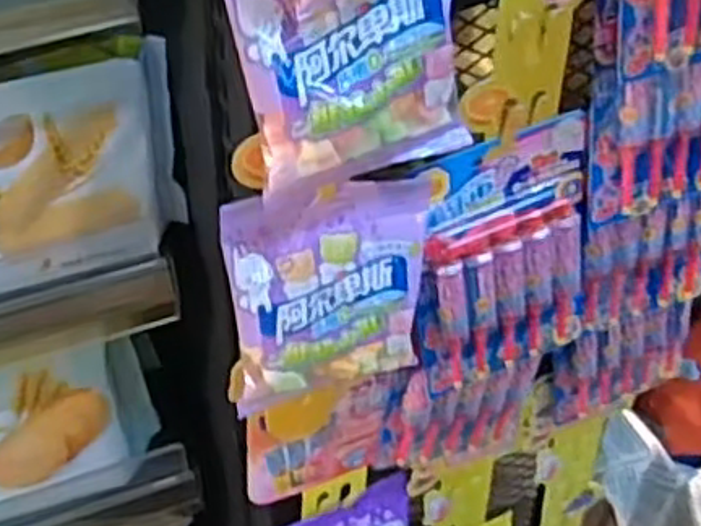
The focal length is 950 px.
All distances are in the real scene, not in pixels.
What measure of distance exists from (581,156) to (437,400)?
7.63 inches

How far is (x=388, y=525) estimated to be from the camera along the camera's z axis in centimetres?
75.2

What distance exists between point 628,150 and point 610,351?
19.8 cm

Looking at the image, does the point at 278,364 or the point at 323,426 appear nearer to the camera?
the point at 278,364

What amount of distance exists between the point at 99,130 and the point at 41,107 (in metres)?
0.040

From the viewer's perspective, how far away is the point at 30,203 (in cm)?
58.3

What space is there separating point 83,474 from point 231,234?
35.0 centimetres

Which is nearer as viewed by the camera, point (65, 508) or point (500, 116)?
point (500, 116)

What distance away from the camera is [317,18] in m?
0.435

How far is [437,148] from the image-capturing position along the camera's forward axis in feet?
1.662

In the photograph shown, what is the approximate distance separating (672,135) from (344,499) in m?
0.343

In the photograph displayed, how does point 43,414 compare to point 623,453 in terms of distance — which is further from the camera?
point 623,453

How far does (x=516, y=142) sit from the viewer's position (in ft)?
1.811

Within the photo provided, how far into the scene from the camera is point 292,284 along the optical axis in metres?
0.530

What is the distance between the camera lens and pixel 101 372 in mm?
711

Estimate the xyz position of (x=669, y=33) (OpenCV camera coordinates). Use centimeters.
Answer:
(17.0, -12.4, 52.3)

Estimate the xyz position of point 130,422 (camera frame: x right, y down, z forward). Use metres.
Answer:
(-0.181, 0.131, 0.773)

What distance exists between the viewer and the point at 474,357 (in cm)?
62.9

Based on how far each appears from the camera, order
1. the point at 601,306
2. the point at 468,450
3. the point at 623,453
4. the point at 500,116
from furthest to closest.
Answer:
1. the point at 623,453
2. the point at 468,450
3. the point at 601,306
4. the point at 500,116

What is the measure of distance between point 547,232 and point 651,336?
19.6 centimetres

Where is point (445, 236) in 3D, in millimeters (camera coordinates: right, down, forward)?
(54, -16, 561)

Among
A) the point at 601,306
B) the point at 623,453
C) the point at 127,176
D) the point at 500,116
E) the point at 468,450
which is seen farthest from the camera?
the point at 623,453

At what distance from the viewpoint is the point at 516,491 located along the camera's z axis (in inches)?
33.07
